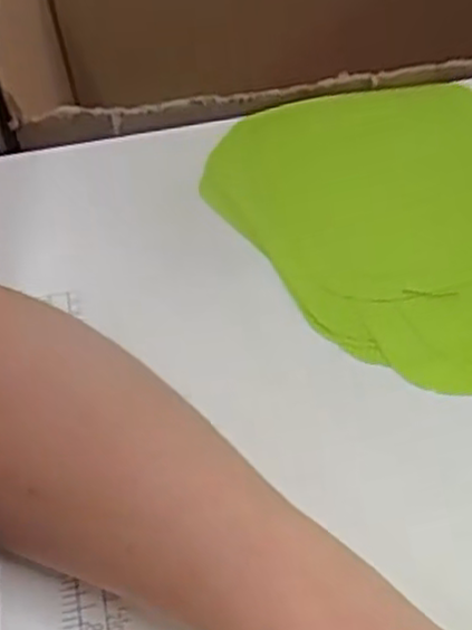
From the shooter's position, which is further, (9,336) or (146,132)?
(146,132)

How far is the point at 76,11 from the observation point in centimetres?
115.3

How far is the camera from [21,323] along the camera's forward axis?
11.51 inches

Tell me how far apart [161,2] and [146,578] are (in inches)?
40.92

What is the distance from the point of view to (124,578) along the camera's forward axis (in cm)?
23.4

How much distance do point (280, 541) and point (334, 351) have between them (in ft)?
0.586

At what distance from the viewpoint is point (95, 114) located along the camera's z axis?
588mm

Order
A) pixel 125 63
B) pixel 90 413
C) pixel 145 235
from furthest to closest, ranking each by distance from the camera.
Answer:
pixel 125 63 > pixel 145 235 > pixel 90 413

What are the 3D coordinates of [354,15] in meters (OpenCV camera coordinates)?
(0.177, -0.426, 1.228)

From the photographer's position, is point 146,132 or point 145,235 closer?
point 145,235

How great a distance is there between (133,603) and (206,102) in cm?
40.6

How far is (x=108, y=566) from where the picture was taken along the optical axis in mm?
239

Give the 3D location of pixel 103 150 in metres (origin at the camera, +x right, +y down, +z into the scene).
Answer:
(-0.088, -0.107, 0.570)

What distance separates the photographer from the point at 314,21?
1228 mm

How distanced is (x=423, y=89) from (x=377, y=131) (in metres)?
0.068

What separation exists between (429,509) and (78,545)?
20.0 cm

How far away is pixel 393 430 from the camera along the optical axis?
0.362 metres

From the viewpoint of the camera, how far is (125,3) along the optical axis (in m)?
1.145

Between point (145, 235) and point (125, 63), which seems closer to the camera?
point (145, 235)

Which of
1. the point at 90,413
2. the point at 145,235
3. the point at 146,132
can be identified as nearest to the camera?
the point at 90,413

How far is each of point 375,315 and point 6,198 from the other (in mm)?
303

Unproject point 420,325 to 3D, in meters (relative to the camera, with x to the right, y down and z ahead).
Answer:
(0.090, 0.006, 0.381)

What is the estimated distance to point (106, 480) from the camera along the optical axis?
9.28 inches
